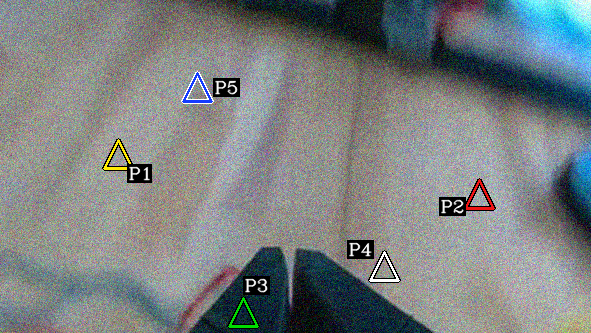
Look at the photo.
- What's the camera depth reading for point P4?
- Point P4 appears at a camera distance of 38.7 cm.
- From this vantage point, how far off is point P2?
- Point P2 has a depth from the camera of 48.2 cm.
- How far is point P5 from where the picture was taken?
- The camera is separated from point P5 by 47.9 cm.
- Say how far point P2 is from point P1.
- The distance separating point P2 and point P1 is roughly 28.8 cm.
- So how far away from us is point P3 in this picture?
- From where the picture was taken, point P3 is about 7.7 cm away.
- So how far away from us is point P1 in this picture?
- The estimated depth of point P1 from the camera is 39.1 cm.
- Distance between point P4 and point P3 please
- Point P4 and point P3 sit about 32.0 cm from each other.
